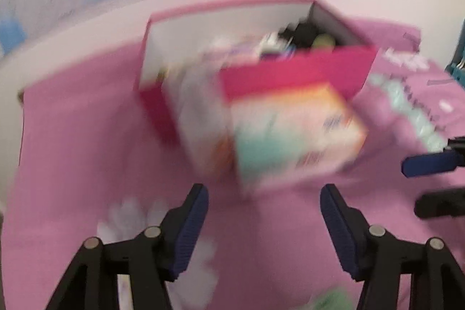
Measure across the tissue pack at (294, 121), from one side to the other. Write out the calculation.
Actual span: about 9.7 cm
Opposite edges: (288, 89), (307, 178)
Span in the image = sqrt((307 - 288)^2 + (178 - 89)^2) = 91 px
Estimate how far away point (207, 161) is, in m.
0.20
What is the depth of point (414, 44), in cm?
48.2
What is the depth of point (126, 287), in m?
0.14
